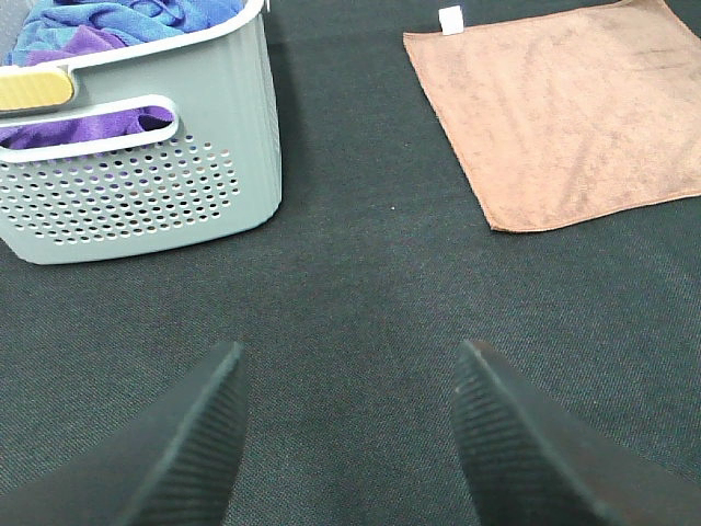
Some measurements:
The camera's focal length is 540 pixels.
ok so the spot at pixel 405,369 and the spot at pixel 370,38, which one is further away from the camera in this shot the spot at pixel 370,38
is the spot at pixel 269,489 nearer to camera compared to the spot at pixel 298,94
(yes/no) yes
Depth estimate for the spot at pixel 121,50, please. 31.3 centimeters
Estimate the distance between the camera and the spot at pixel 664,362. 38.4 centimeters
Let me know whether the spot at pixel 416,274 is farther from the camera than 80 centimeters. (yes/no) no
